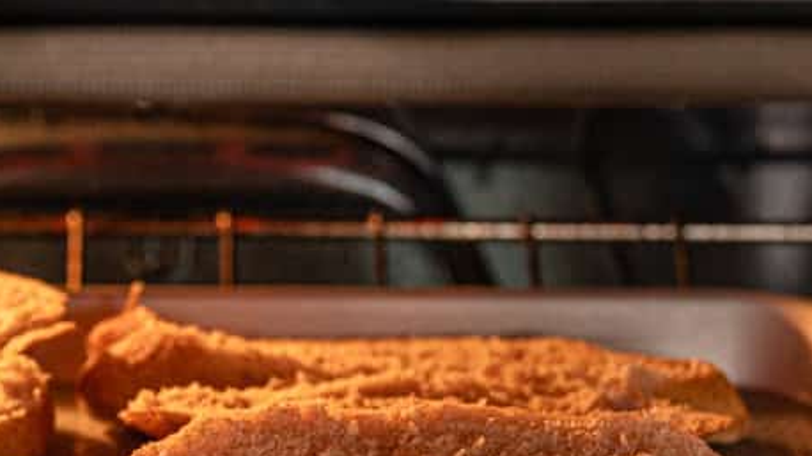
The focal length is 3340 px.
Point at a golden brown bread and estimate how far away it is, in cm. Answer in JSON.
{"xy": [385, 371], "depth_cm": 87.1}
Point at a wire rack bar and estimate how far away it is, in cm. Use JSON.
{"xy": [156, 231], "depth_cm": 96.5}
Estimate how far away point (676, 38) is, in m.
0.700
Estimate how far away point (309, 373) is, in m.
0.873
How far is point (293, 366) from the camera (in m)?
0.875
